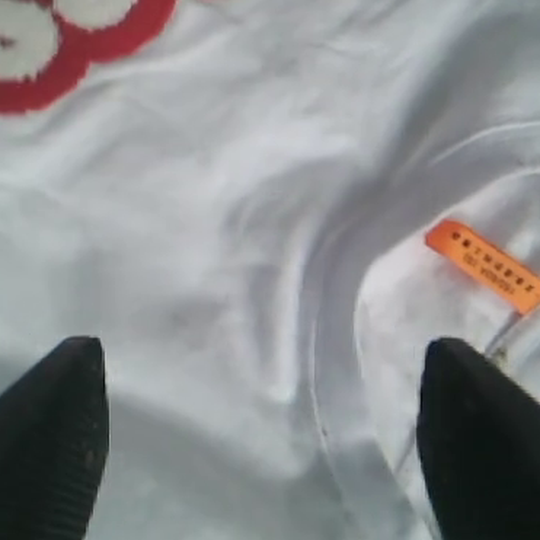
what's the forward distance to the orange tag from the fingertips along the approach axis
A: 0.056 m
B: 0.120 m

B

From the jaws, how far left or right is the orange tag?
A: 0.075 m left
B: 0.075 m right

B

